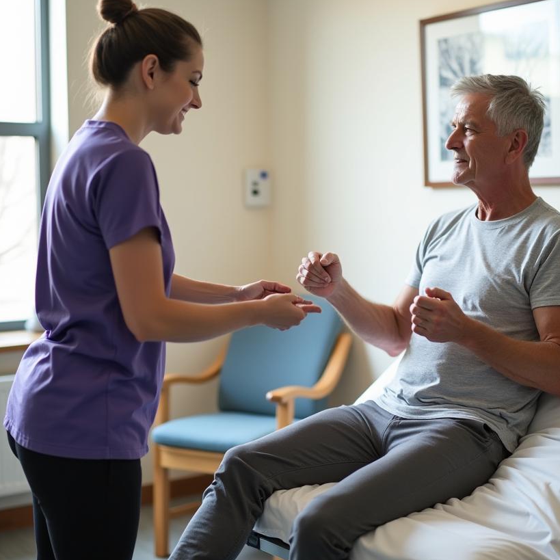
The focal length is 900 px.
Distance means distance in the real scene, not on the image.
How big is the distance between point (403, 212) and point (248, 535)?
1.70 m

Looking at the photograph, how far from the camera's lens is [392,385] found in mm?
2349

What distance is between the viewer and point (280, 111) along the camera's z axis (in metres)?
4.05

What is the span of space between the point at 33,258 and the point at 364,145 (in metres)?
1.46

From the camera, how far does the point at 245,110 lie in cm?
404

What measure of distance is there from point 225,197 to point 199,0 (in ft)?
2.76

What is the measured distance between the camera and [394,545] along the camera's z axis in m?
1.78

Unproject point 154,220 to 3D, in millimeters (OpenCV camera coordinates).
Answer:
(-209, -99, 1514)

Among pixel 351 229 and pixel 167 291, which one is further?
pixel 351 229

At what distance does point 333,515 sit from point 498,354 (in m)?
0.55

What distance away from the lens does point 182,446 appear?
10.6ft

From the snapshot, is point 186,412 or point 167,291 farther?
point 186,412

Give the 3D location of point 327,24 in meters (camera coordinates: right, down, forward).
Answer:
(0.20, -1.05, 3.72)

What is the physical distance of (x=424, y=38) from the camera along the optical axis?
127 inches

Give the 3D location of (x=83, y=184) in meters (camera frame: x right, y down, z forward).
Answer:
(-0.33, -0.16, 1.54)

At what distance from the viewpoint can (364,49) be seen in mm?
3546

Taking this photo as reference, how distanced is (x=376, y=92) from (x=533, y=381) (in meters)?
1.73

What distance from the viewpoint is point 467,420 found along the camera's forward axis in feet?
6.89

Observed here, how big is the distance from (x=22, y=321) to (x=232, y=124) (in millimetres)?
1235

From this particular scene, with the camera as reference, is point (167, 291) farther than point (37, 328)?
No

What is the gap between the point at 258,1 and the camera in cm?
405
